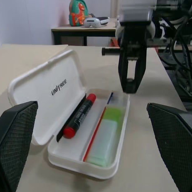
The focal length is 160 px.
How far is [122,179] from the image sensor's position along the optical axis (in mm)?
188

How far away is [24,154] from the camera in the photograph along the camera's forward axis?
7.7cm

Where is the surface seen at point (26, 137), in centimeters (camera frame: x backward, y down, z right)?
(-8.0, 2.1, -3.5)

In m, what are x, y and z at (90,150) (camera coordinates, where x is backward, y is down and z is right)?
(-0.214, 0.072, -0.007)

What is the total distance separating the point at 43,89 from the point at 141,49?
0.529 ft

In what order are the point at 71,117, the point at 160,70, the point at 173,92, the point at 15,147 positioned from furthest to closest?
the point at 160,70 > the point at 173,92 > the point at 71,117 > the point at 15,147

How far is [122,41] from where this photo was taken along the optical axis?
0.260 metres

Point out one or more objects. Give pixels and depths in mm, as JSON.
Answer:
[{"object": "red marker", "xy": [77, 116], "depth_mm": 263}]

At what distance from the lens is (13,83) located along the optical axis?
0.168 meters

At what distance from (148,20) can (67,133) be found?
19.6 cm

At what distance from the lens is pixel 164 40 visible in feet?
0.889

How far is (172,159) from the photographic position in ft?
0.255

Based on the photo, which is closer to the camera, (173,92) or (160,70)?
(173,92)

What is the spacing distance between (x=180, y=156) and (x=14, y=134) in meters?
0.070

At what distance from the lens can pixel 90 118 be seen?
11.05 inches

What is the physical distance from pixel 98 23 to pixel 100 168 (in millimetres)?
1104

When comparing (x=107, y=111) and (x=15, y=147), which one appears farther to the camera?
(x=107, y=111)

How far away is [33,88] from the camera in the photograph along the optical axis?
201 millimetres
